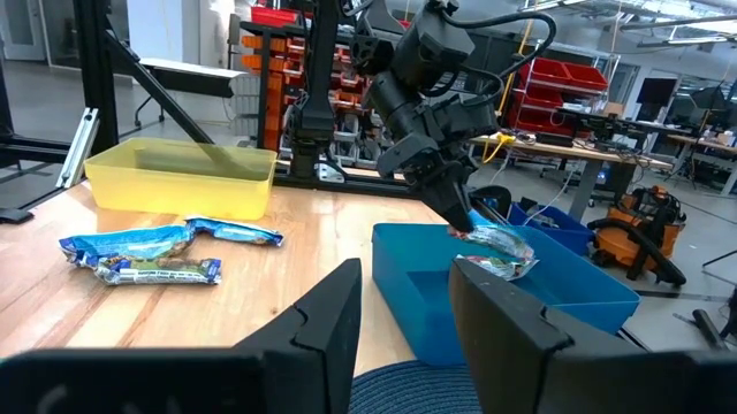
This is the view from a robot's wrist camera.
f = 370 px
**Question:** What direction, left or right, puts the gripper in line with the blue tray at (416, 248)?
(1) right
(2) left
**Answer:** 1

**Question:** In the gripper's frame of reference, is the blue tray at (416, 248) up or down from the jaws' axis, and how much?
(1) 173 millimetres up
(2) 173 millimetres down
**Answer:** 2

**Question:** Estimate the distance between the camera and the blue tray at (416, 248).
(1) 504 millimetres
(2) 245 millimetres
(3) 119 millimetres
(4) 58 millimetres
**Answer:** 1

